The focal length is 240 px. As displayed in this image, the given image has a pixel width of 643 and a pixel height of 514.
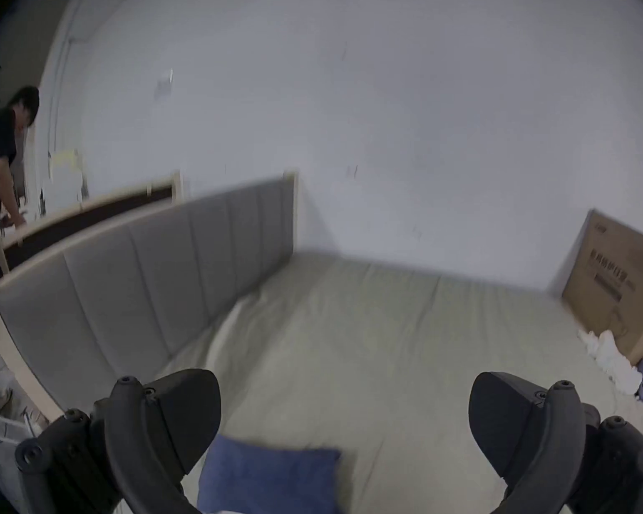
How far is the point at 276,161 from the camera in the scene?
3.647 ft

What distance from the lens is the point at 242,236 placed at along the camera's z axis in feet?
2.465

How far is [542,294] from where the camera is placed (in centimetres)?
81.4

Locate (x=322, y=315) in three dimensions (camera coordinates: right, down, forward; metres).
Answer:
(0.001, 0.180, 0.711)

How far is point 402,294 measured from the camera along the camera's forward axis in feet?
2.710

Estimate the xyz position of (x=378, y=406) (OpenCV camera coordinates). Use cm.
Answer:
(11.3, 31.7, 42.3)

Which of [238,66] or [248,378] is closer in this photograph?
[248,378]

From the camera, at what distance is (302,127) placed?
3.298 feet

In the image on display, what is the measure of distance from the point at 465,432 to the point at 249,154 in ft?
4.538

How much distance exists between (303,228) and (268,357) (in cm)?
76.7

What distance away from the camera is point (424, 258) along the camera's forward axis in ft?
3.447

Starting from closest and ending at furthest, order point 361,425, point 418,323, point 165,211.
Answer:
point 361,425 → point 165,211 → point 418,323

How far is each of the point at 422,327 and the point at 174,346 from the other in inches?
27.88

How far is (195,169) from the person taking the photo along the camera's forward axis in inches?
50.88

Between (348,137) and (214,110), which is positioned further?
(214,110)

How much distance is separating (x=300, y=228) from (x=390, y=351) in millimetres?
805

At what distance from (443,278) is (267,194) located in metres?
0.815

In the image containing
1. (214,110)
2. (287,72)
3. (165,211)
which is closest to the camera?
(165,211)

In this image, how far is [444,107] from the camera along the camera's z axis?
76.7 centimetres

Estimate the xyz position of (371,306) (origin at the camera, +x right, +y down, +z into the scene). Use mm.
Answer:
(162, 163, 757)

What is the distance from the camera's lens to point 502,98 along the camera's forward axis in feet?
2.115

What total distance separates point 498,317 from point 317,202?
93.4 cm

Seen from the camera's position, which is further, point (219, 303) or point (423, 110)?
point (423, 110)
